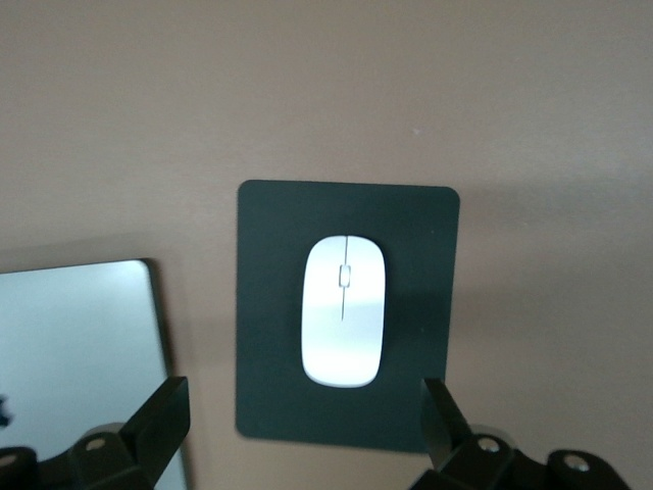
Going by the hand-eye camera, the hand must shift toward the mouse up.
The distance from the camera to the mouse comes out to 28.6 centimeters.
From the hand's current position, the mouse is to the right.
